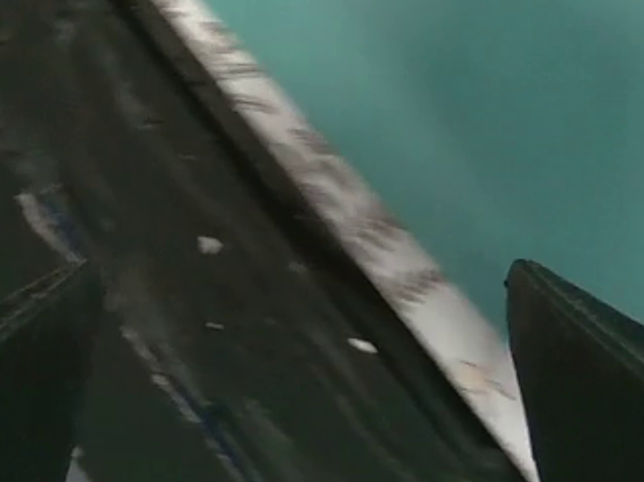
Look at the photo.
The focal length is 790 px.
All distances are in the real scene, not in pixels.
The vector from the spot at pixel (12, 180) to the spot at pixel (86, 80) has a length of 4.6 centimetres.
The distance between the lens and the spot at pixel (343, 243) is 20.3 centimetres.
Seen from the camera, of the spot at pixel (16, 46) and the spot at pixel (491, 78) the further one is the spot at pixel (16, 46).
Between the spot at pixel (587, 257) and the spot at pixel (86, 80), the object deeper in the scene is the spot at pixel (86, 80).
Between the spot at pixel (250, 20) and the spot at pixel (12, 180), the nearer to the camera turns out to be the spot at pixel (250, 20).
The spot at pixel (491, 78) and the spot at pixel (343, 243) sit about 5.7 centimetres from each other.
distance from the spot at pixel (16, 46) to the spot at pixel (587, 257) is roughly 17.1 centimetres
